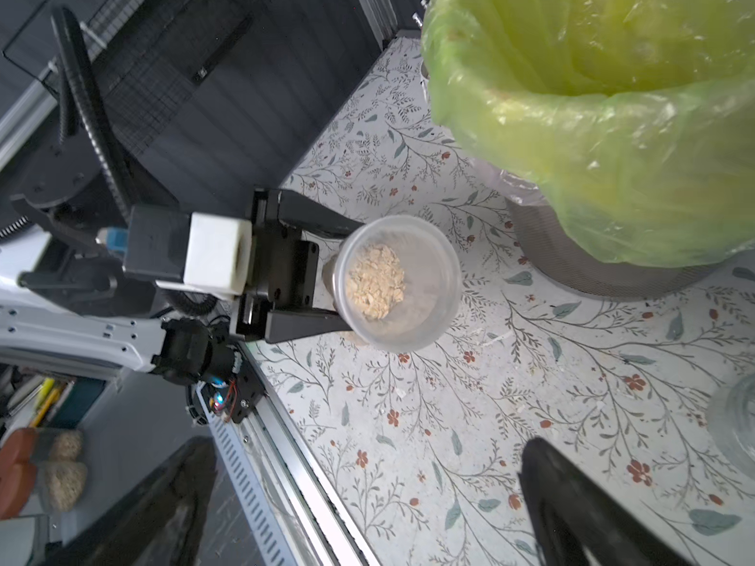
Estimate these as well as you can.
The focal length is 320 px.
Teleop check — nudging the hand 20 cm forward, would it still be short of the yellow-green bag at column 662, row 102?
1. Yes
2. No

2. No

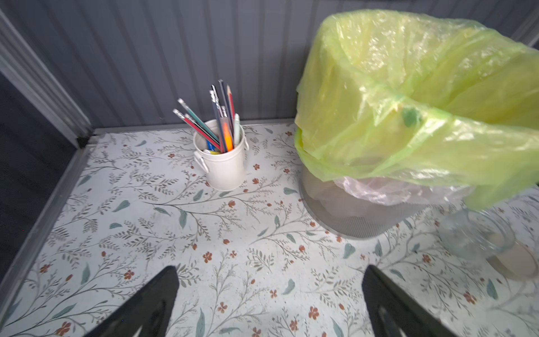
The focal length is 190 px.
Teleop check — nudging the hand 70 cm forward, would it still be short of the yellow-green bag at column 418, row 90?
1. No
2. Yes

1. No

